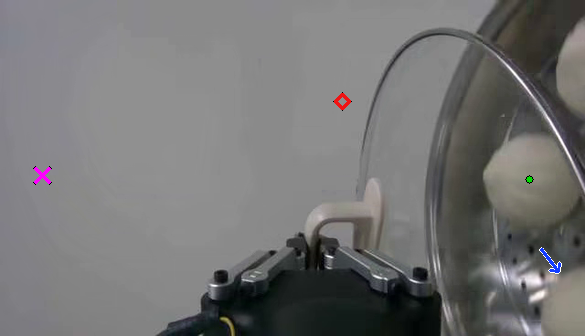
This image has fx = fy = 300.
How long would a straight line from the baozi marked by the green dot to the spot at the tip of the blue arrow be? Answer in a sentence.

I'd say 81mm.

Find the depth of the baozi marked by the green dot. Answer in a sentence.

It's roughly 228mm from the lens.

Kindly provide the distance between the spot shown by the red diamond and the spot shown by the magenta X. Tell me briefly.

Around 581mm, point to point.

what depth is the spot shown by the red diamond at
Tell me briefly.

Maybe 527mm.

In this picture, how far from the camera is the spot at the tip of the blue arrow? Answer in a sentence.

The depth is 238mm.

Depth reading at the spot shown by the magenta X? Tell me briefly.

Close to 567mm.

